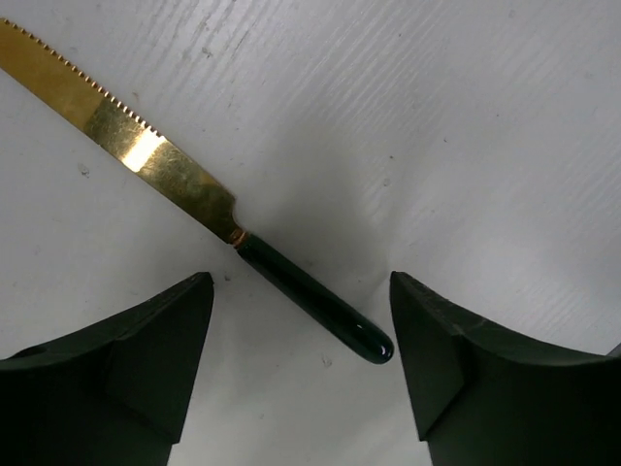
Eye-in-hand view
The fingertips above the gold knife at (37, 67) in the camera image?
No.
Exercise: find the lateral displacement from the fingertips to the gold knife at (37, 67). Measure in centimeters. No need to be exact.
It's 8 cm left.
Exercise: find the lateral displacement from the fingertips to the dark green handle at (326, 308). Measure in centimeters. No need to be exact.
It's 1 cm right.
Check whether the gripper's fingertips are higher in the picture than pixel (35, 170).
No.
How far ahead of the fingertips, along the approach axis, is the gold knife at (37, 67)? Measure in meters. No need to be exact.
Roughly 0.03 m ahead of the tips.
